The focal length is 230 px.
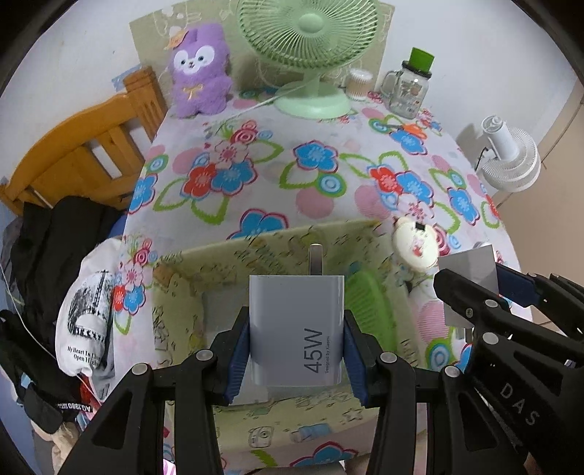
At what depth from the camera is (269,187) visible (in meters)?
0.312

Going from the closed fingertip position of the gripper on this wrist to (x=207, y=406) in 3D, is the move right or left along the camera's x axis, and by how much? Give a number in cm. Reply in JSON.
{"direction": "left", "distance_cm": 2.7}

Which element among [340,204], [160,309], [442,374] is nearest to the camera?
[442,374]

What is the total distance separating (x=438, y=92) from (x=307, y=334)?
0.796m

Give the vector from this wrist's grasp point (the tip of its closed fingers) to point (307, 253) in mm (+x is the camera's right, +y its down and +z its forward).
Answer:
(12, -36, 68)

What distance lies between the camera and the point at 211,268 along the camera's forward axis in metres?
0.185

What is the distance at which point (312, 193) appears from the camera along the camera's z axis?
309mm

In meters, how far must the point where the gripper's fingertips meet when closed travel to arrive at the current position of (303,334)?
0.033

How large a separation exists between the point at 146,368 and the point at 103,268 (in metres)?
0.516

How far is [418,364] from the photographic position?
0.450ft

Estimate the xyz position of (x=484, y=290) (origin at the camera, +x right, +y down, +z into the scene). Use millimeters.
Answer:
(94, 17, 80)

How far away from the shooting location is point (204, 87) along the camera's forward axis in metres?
0.332

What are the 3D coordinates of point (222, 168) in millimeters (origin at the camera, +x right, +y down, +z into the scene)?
(-115, -138, 327)

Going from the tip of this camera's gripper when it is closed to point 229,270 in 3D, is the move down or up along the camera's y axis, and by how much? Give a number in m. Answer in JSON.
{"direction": "up", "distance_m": 0.021}

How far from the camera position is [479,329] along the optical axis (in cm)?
6.6

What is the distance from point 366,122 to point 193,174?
0.358 meters

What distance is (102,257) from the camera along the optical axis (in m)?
0.411

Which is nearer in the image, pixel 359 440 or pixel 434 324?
pixel 359 440

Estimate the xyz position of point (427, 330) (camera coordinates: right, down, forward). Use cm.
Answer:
(16.9, 9.5, 23.7)

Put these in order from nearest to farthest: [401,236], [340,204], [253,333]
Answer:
[253,333], [401,236], [340,204]

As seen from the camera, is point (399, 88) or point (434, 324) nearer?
point (434, 324)

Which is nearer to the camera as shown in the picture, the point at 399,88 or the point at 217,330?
the point at 217,330

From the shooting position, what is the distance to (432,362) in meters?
0.220

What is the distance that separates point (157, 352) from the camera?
13.1 cm

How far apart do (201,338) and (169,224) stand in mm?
175

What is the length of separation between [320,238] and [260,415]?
0.526ft

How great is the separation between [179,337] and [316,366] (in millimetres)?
126
